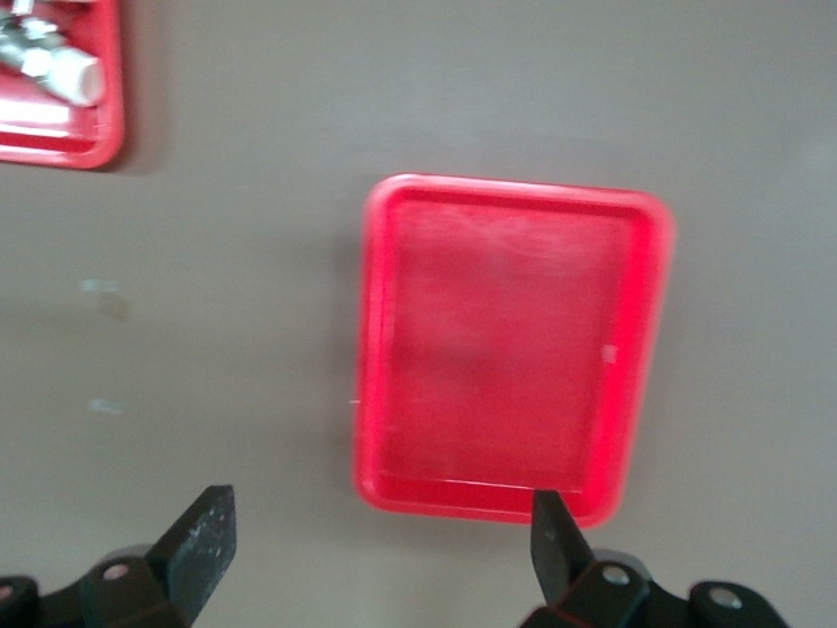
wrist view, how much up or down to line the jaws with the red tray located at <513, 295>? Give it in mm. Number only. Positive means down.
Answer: -42
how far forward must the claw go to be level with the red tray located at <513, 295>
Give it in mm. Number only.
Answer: 327
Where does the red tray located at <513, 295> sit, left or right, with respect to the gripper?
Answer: right
